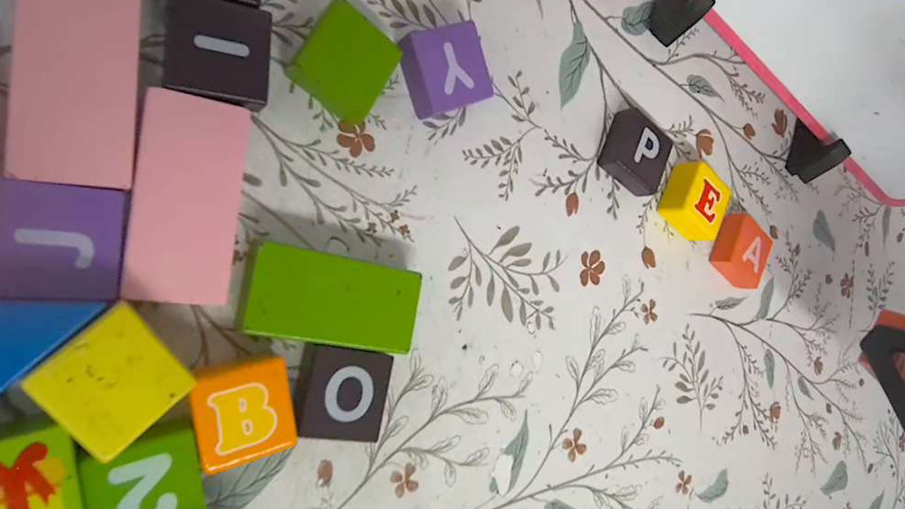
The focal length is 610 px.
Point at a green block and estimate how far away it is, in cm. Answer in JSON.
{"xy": [318, 299], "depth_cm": 21.2}
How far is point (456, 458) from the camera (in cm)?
26.2
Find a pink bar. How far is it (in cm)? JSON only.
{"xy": [75, 29], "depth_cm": 17.3}
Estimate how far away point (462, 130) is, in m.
0.262
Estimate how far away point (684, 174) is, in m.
0.322
